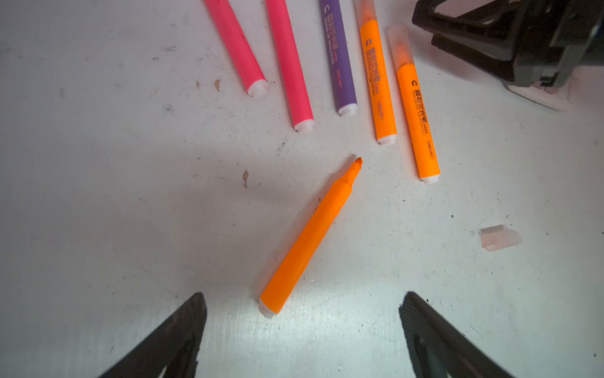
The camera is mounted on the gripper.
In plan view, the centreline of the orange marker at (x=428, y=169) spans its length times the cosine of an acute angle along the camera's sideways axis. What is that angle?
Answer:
84°
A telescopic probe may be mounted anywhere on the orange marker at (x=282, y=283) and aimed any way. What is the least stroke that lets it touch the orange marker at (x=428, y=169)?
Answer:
56 mm
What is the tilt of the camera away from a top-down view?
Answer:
18°
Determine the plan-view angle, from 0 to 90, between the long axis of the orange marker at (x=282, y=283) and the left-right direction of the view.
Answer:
53°
